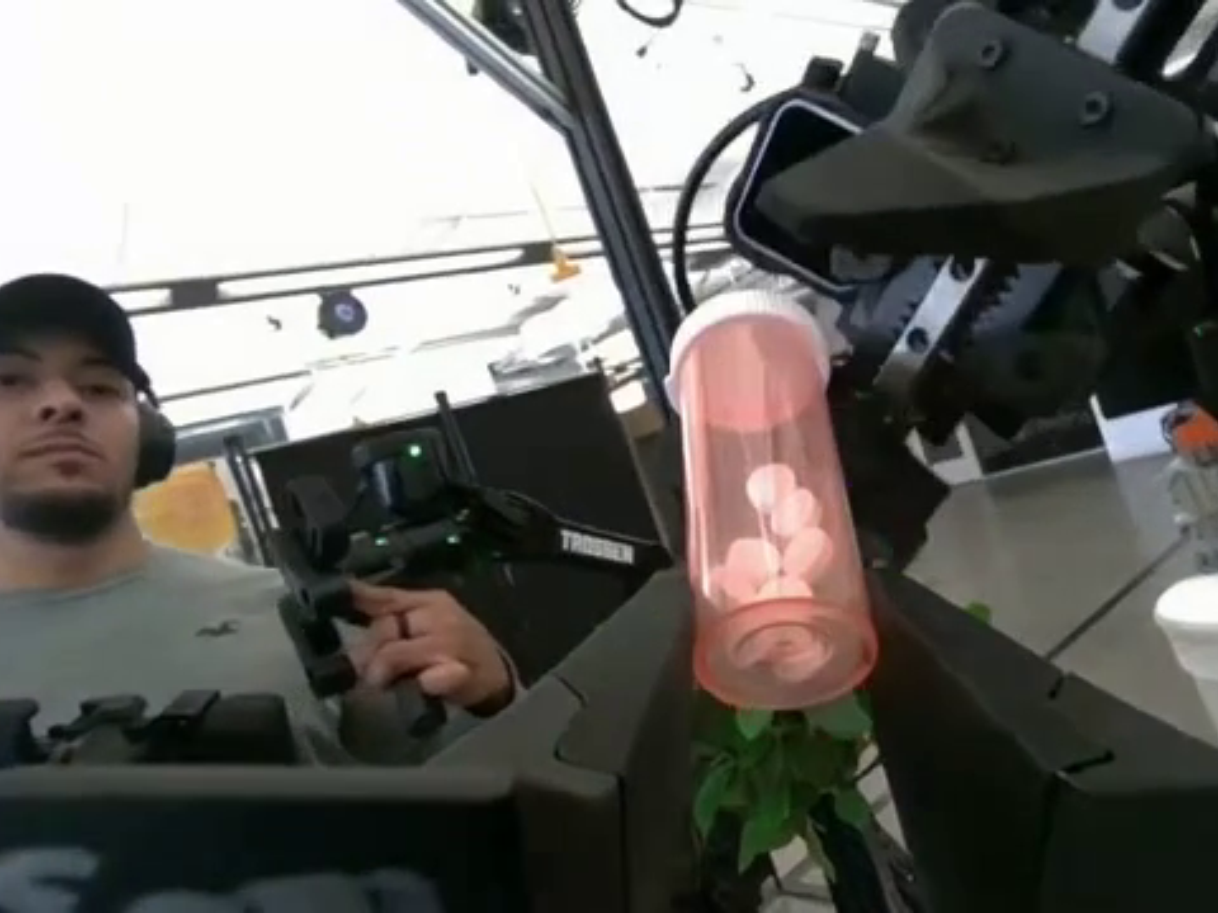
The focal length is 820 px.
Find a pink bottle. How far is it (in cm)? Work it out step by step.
Position in the image: (765, 531)
Endpoints: (685, 508), (847, 494)
Span in the image = sqrt((847 - 685)**2 + (508 - 494)**2) = 163 px
Real span ~ 2.2 cm
Depth = focal length * real span / span in the image = 820 * 2.2 / 163 = 11.1 cm
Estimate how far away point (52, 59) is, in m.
2.462
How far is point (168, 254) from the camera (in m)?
2.651
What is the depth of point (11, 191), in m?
2.442
